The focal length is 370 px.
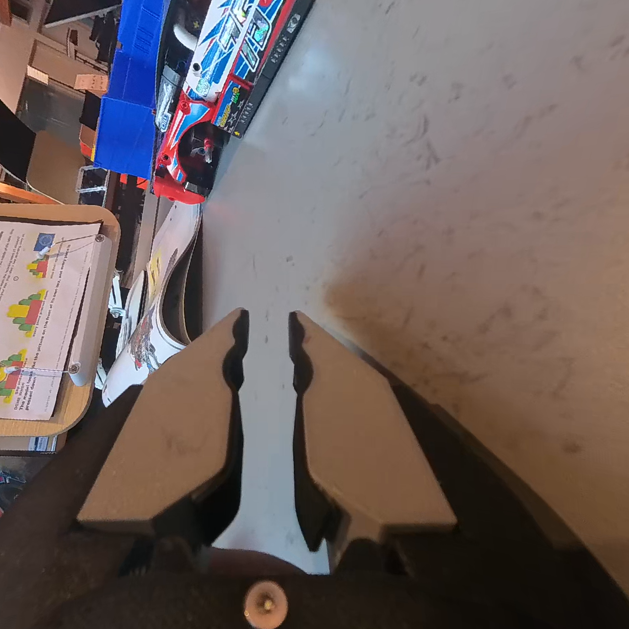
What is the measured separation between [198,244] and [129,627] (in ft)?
1.067

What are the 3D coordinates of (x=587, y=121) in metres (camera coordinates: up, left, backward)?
(0.041, -0.058, -0.094)

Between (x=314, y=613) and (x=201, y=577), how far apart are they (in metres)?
0.016

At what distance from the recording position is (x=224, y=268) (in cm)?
26.8

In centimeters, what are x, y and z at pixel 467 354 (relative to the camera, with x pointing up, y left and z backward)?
(-1.1, -3.9, -10.1)

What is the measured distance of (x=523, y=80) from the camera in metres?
0.109

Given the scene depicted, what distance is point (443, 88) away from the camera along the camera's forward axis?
132 mm

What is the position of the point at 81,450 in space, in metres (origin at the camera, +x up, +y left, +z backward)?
(-0.028, 0.049, -0.069)

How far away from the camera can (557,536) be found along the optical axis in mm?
76

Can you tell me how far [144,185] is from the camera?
81.04 inches

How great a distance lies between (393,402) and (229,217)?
0.755 ft

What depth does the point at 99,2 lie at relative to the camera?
77.0 centimetres

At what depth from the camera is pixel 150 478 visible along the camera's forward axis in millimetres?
65

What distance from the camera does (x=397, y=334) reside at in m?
0.122

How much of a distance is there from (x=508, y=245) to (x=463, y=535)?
7.0 cm

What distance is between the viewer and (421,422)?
0.282ft
